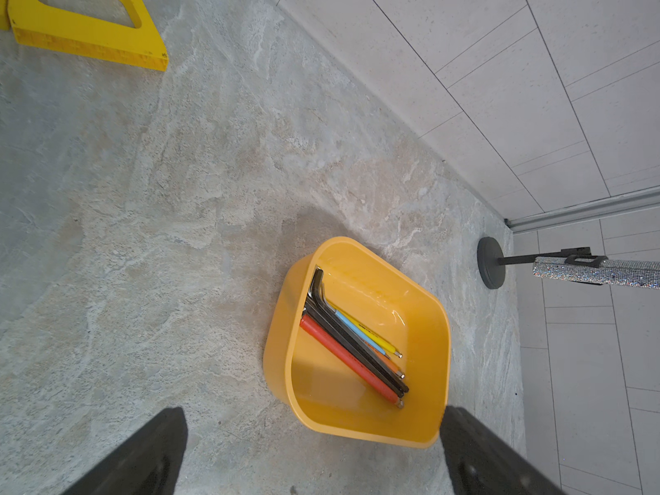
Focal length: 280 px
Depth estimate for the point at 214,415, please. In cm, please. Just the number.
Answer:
22.2
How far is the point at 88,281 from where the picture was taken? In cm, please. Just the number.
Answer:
18.4
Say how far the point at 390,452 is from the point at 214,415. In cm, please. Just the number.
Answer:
24.6
